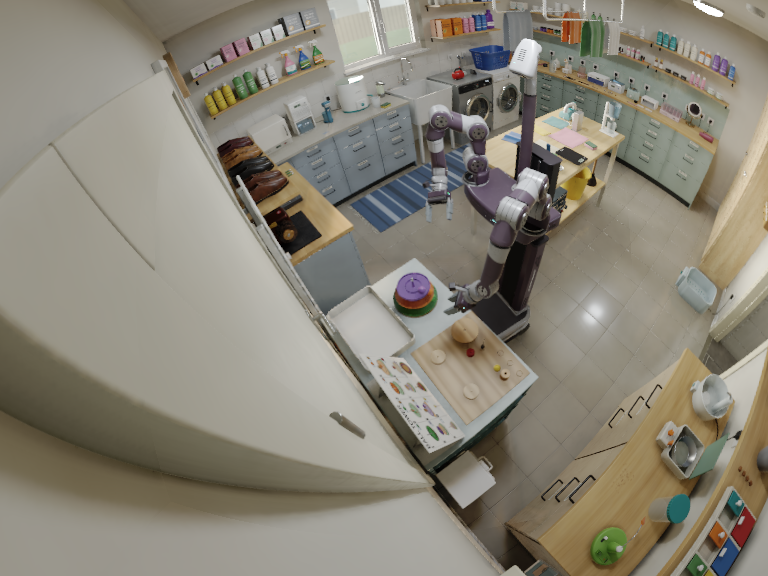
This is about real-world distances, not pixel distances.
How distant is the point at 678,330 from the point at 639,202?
63.87 inches

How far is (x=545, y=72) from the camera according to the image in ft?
10.212

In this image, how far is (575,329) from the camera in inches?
80.38

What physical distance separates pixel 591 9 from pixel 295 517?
5003 millimetres

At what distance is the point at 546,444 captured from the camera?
164.0cm

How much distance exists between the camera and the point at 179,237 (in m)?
0.173

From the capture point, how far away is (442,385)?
1.212 meters

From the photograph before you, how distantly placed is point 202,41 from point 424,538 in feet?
11.070

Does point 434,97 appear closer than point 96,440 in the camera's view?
No

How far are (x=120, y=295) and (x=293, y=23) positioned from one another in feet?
10.353

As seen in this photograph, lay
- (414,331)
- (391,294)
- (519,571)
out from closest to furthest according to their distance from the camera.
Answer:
(519,571) < (414,331) < (391,294)

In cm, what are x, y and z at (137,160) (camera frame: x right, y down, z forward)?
(-12.9, -6.7, 12.1)

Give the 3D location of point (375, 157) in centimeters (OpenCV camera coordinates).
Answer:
(-9.0, -137.6, 313.9)

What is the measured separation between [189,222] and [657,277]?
3.227 meters

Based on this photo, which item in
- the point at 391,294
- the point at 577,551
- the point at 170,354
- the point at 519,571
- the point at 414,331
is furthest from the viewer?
the point at 391,294

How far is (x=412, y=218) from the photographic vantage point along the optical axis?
9.930ft

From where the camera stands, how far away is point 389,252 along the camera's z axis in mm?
2816

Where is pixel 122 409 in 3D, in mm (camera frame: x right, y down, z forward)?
(-55, 25, 47)

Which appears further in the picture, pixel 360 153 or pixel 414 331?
pixel 360 153

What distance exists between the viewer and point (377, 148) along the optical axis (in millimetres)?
3076

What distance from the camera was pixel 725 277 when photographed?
1740 millimetres

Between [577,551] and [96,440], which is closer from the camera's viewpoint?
[96,440]

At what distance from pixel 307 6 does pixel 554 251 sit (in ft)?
10.777
